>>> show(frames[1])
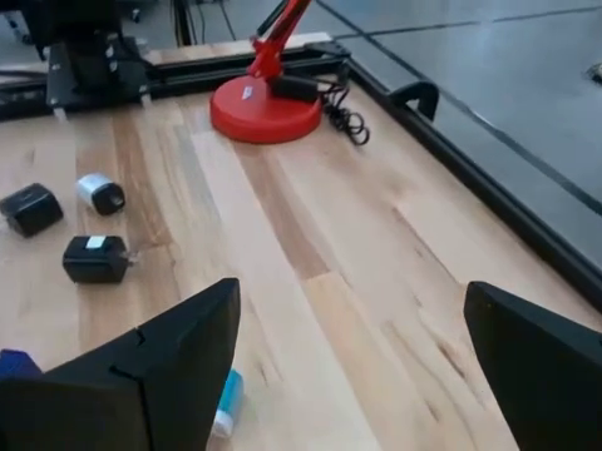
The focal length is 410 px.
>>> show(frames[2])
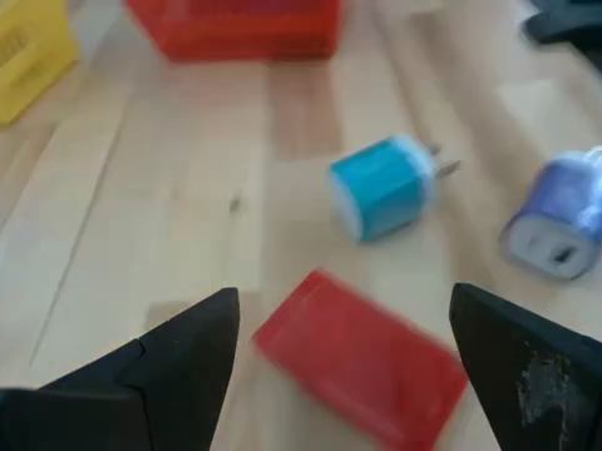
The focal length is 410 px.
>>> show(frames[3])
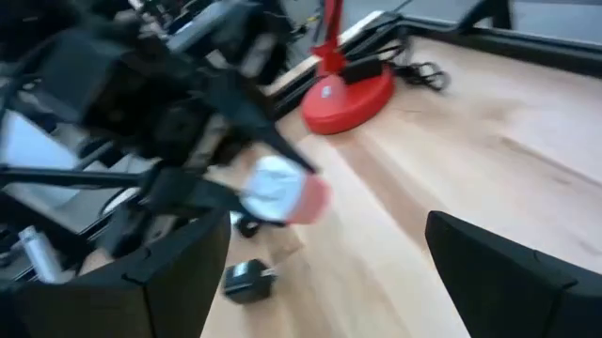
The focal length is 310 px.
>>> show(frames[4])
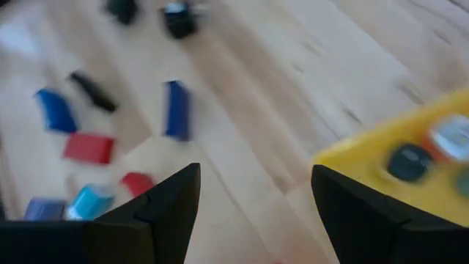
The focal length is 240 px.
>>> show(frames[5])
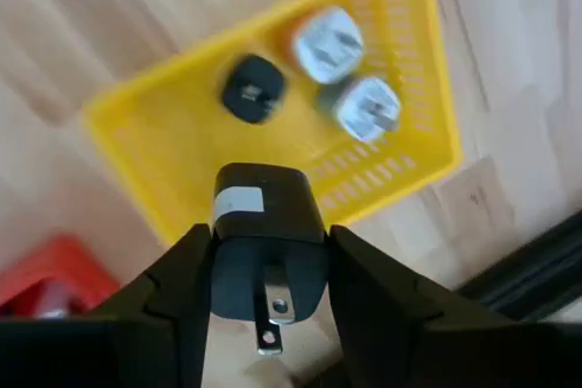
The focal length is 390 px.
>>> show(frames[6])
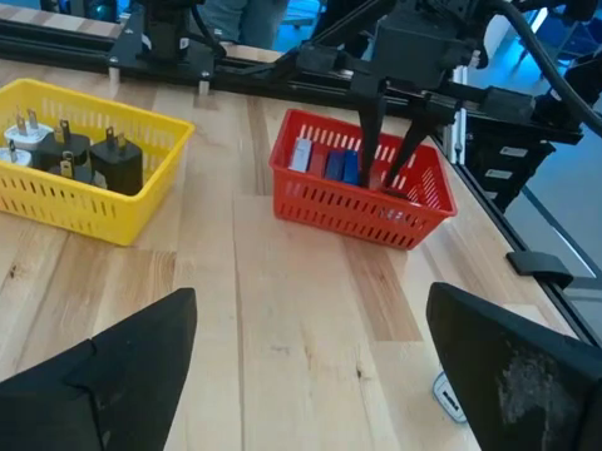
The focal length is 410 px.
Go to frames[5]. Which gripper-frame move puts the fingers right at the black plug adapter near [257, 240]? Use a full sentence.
The hand-frame displacement from the fingertips to the black plug adapter near [257, 240] is 5 millimeters left, 10 millimeters up and 16 millimeters back.
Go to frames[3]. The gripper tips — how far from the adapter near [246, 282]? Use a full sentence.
The gap from the gripper tips to the adapter near [246, 282] is around 210 millimeters.
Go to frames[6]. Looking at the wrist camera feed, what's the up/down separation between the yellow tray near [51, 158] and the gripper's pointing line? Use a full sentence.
In the gripper frame, the vertical correction needed to align with the yellow tray near [51, 158] is 4 millimeters up.
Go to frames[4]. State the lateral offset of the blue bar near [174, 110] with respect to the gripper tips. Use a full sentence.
In the left-right direction, the blue bar near [174, 110] is displaced from the claw by 75 millimeters left.
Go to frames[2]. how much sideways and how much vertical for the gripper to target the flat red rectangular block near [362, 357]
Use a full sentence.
To center the flat red rectangular block near [362, 357] on the tool axis, the gripper moves 5 millimeters right and 24 millimeters down.
